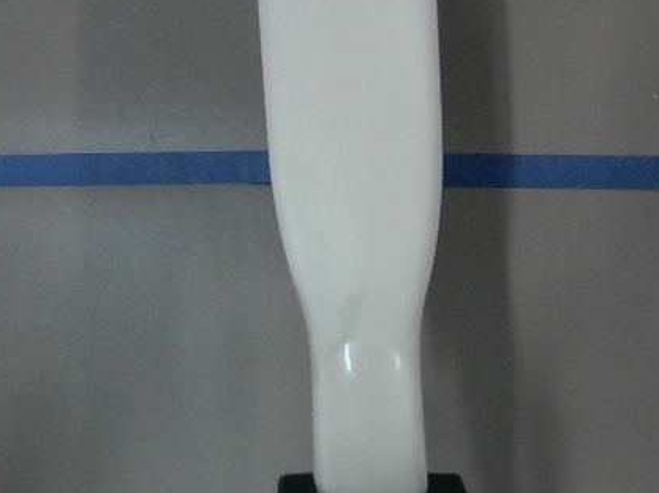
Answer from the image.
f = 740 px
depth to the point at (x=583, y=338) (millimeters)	219
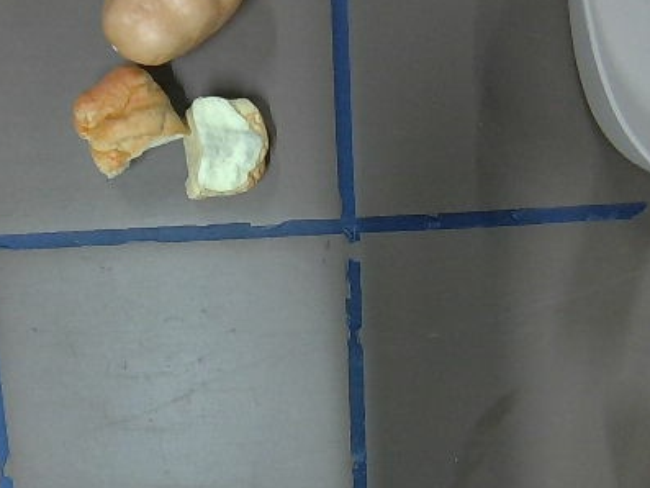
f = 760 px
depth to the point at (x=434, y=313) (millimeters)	488
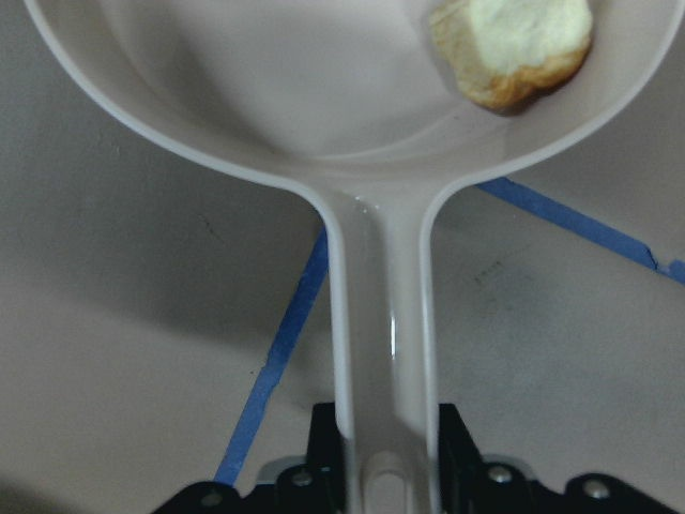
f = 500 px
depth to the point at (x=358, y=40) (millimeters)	210
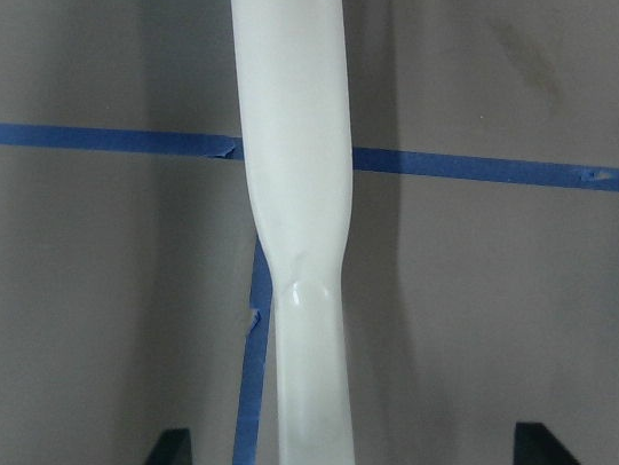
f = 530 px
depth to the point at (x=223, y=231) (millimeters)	237
